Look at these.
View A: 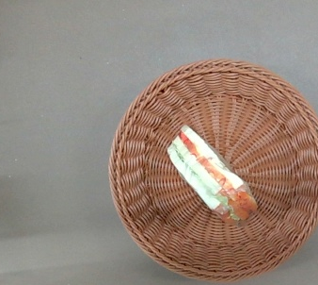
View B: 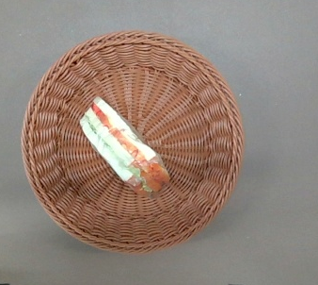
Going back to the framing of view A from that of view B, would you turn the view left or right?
left
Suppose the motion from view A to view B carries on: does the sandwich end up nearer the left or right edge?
left
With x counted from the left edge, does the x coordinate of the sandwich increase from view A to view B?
no
